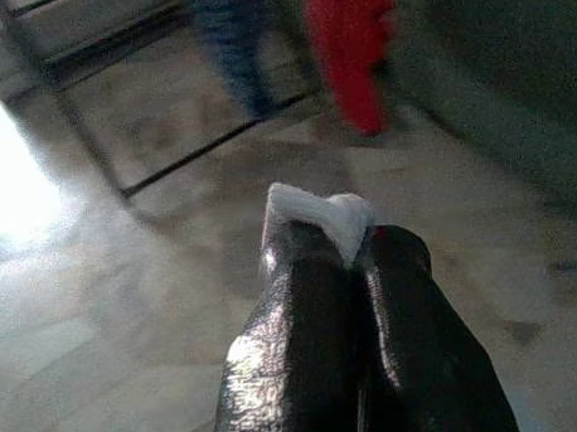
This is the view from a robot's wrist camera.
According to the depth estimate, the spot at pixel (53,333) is 904 millimetres from the camera.
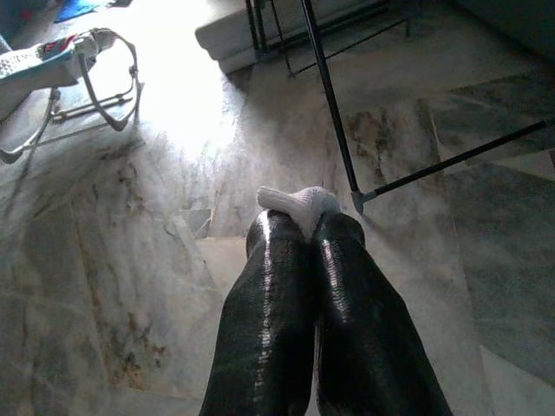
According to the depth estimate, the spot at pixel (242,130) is 1036 millimetres from the camera.
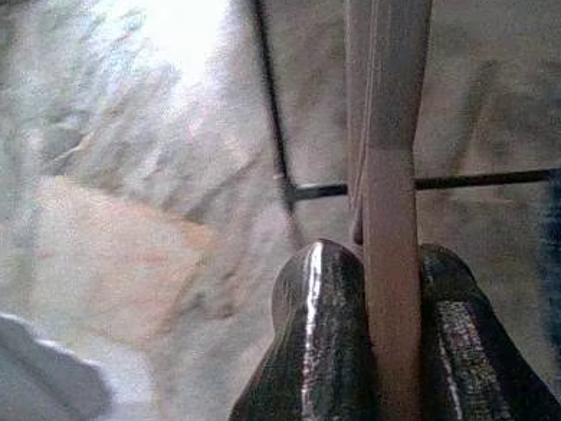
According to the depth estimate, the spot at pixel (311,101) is 896 millimetres from the camera.
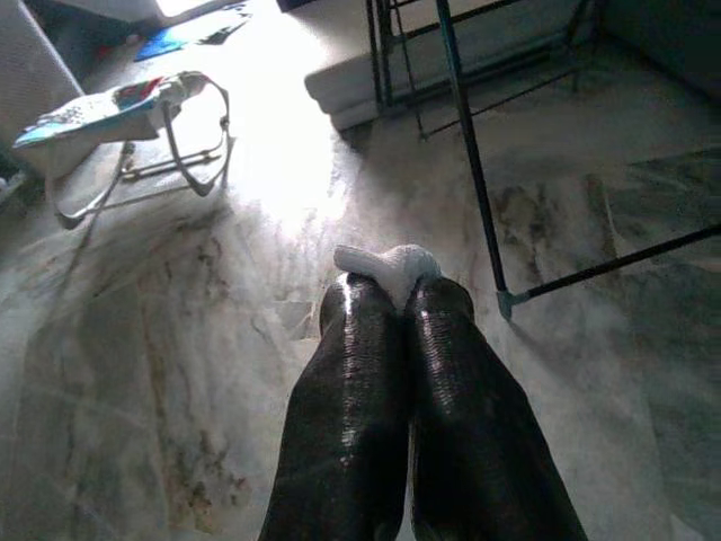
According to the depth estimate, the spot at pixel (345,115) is 1236 millimetres from the camera.
